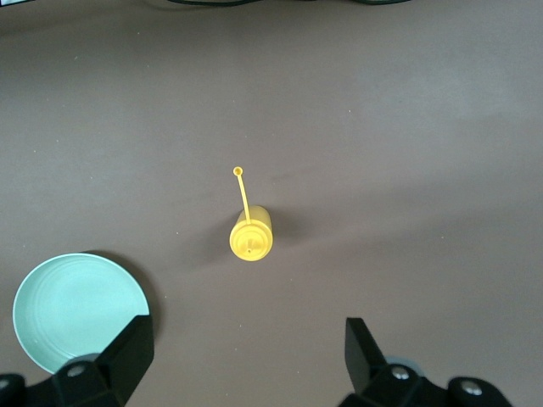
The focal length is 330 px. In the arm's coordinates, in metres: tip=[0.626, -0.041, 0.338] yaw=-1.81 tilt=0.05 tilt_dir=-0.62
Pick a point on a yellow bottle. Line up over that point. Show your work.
Yellow bottle: at (251, 237)
Where the gripper would land: (258, 248)
Offset right in the picture ≈ -0.007 m
Offset up in the picture ≈ 0.012 m
Picture right, in the arm's axes = (cos(yaw), sin(yaw)) = (cos(-1.81), sin(-1.81)) = (-0.237, -0.972)
Picture up, in the arm's axes = (-sin(yaw), cos(yaw)) = (0.972, -0.237)
Move = offset right × picture right + offset up × picture up = -0.007 × (-0.237, -0.972) + 0.012 × (0.972, -0.237) = (0.013, 0.004) m
New position = tip + move = (0.626, -0.041) + (0.013, 0.004) = (0.639, -0.037) m
Length of the move = √(0.013² + 0.004²) = 0.014 m
Lined up before the move (within 0.02 m)? 0.014 < 0.02, so yes
